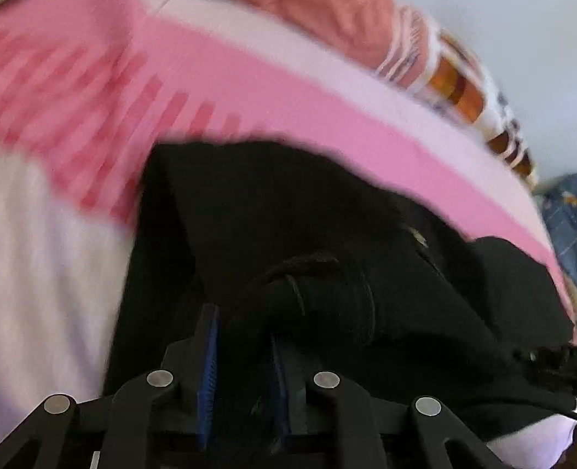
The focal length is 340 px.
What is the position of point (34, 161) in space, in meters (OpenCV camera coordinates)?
(-0.148, -0.043, 0.153)

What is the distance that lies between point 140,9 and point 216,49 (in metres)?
0.101

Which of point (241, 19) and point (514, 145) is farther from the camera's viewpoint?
point (514, 145)

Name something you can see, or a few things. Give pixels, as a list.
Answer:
- black pants [322, 239]

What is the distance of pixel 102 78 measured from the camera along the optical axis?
0.227m

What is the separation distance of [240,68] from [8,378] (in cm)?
34.9

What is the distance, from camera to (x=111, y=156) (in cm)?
19.3

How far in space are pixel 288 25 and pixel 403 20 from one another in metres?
0.216

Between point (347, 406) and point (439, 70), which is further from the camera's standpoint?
point (439, 70)

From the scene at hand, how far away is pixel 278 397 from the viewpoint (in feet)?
0.243

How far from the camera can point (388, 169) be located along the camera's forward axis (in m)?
0.370

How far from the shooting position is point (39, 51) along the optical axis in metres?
0.204

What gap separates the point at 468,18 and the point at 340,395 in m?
0.791

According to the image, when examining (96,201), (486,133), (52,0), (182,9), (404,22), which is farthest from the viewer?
(486,133)

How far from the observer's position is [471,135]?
65.4 cm

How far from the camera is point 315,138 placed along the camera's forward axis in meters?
0.327

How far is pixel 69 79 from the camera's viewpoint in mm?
211

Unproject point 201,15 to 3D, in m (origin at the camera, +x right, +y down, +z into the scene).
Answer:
(-0.106, -0.290, 0.366)
